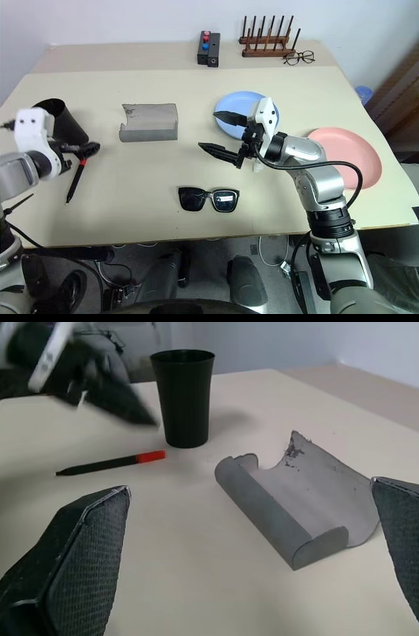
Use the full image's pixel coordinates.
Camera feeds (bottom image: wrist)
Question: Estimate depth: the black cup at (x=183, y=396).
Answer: Roughly 0.417 m

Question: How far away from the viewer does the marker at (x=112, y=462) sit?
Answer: Roughly 0.424 m

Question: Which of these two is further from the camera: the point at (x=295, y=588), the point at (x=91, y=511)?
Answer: The point at (x=295, y=588)

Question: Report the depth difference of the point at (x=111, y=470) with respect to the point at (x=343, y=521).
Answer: Roughly 0.095 m

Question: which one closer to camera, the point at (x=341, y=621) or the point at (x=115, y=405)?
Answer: The point at (x=341, y=621)

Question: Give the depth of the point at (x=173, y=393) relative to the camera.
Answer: Roughly 0.413 m

